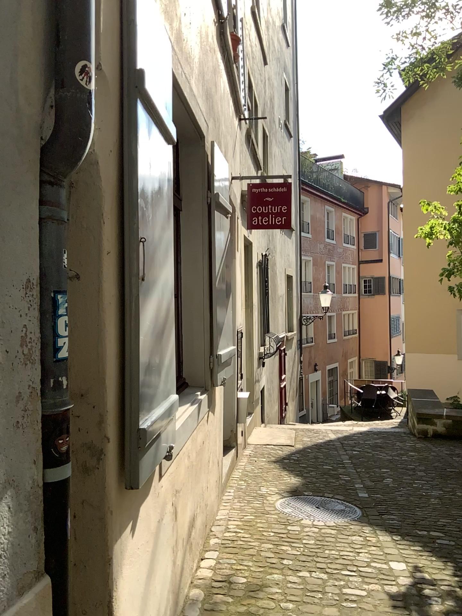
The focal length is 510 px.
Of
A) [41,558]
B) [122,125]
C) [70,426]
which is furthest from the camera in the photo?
[122,125]

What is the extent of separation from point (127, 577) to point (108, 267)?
1.07 meters

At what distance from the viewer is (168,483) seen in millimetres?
2312

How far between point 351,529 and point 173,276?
238cm

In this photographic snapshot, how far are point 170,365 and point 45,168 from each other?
1.15m

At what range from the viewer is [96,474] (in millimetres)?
1628

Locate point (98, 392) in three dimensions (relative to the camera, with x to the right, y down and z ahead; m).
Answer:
(-0.43, 0.28, 1.64)

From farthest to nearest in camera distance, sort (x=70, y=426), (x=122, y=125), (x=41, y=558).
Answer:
(x=122, y=125)
(x=70, y=426)
(x=41, y=558)

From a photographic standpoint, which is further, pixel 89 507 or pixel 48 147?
pixel 89 507

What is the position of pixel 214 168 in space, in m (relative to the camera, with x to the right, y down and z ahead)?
(-0.13, -0.99, 3.69)

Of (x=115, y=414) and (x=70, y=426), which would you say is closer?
(x=70, y=426)

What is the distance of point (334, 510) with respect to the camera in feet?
13.4

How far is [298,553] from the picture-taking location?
3.30 meters

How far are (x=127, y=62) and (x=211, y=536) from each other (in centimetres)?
303

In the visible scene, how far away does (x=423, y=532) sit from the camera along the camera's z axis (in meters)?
3.72

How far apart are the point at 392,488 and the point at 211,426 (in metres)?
2.07

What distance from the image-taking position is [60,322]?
1.36 metres

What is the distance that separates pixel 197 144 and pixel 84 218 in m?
2.14

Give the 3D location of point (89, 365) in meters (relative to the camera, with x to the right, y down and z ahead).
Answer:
(-0.45, 0.19, 1.62)

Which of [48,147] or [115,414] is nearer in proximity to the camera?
[48,147]

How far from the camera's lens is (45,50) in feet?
4.36

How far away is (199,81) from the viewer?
11.6 ft

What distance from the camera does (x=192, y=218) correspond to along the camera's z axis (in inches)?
139
